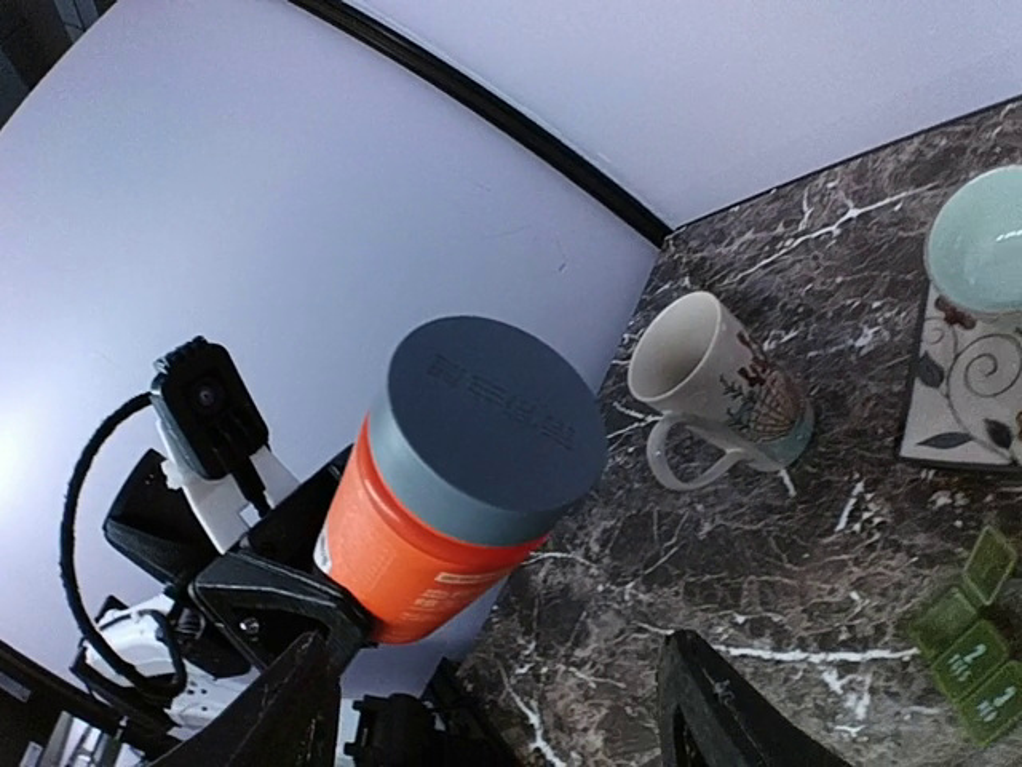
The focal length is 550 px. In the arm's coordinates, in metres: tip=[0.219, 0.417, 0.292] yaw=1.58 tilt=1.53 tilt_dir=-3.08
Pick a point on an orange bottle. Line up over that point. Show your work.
Orange bottle: at (481, 443)
Where the gripper would land: (931, 760)
Offset right in the picture ~ 0.022 m, after correcting for the viewing angle (in raw pixels, the point is left of the landing spot)
Offset up in the picture ~ 0.028 m
Picture right, in the arm's axes = (cos(yaw), sin(yaw)) = (cos(1.58), sin(1.58)) = (-0.009, 1.000)
Picture up, in the arm's axes = (-sin(yaw), cos(yaw)) = (-1.000, -0.009)
Move = offset right * picture right + offset up * picture up = 0.022 * (-0.009, 1.000) + 0.028 * (-1.000, -0.009) = (-0.028, 0.022) m
New position = tip + move = (0.219, 0.417) + (-0.028, 0.022) = (0.191, 0.439) m
Distance to move = sqrt((-0.028)**2 + 0.022**2) = 0.036 m
Lined up already (within 0.02 m)? 0.036 >= 0.02, so no
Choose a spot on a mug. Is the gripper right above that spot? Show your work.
Mug: at (746, 395)
Where the gripper would land: (931, 760)
Offset right in the picture ~ 0.030 m, after correcting for the viewing angle (in raw pixels, the point is left of the landing spot)
Offset up in the picture ~ 0.245 m
Picture right, in the arm's axes = (cos(yaw), sin(yaw)) = (cos(1.58), sin(1.58)) = (-0.009, 1.000)
Picture up, in the arm's axes = (-sin(yaw), cos(yaw)) = (-1.000, -0.009)
Move = offset right * picture right + offset up * picture up = 0.030 * (-0.009, 1.000) + 0.245 * (-1.000, -0.009) = (-0.245, 0.028) m
New position = tip + move = (0.219, 0.417) + (-0.245, 0.028) = (-0.026, 0.445) m
Distance to move = sqrt((-0.245)**2 + 0.028**2) = 0.247 m
Lined up (within 0.02 m)? 0.247 >= 0.02, so no
